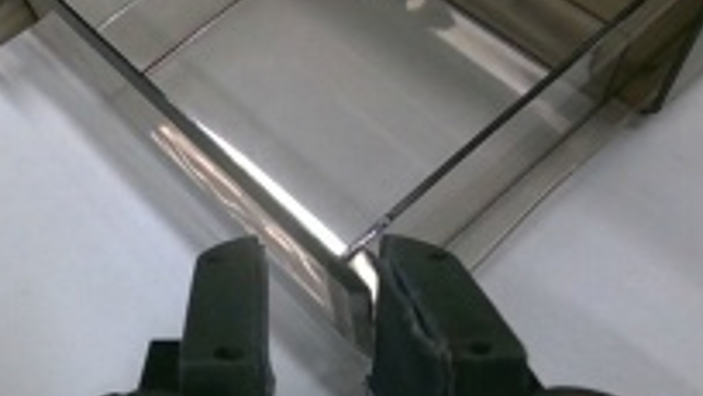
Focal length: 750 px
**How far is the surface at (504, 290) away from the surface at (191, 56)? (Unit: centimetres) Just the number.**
8.2

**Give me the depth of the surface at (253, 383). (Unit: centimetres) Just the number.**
7.0

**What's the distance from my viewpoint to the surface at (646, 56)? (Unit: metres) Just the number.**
0.138

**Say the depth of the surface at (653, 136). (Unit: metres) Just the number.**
0.148

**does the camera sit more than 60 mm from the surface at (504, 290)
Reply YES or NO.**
YES.

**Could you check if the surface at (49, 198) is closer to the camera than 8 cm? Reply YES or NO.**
NO.

